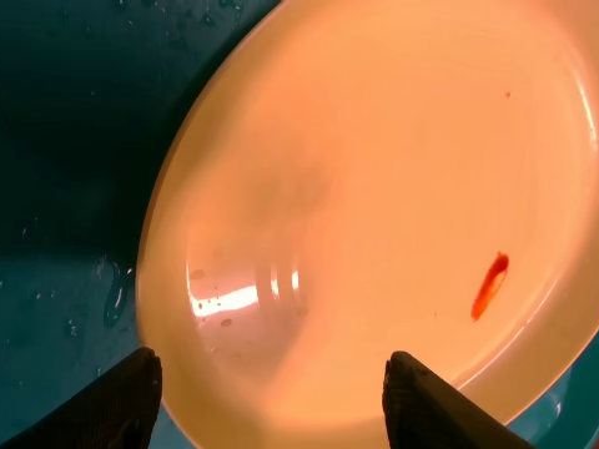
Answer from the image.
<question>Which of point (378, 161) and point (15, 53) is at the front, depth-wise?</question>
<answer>Point (15, 53)</answer>
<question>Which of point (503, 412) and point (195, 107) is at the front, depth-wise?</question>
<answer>Point (195, 107)</answer>
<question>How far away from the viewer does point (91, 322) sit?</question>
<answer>About 11.6 centimeters</answer>
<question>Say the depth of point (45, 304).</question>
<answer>About 11.0 centimeters</answer>
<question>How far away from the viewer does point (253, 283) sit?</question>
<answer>About 12.9 centimeters</answer>
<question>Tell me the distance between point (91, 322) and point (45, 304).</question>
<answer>About 1.4 centimeters</answer>
